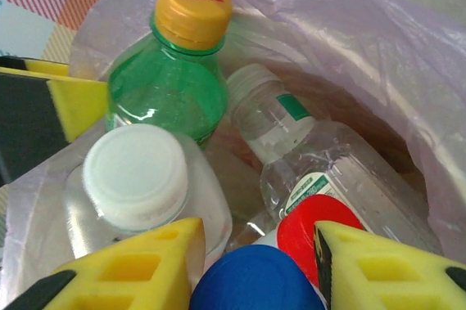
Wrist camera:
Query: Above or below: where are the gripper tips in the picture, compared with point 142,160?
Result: below
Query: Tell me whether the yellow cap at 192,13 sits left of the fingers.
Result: yes
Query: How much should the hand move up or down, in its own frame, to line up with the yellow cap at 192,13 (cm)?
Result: 5.4 cm up
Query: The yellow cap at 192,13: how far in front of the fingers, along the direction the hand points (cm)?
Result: 5.4 cm
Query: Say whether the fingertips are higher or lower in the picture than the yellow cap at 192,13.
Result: lower
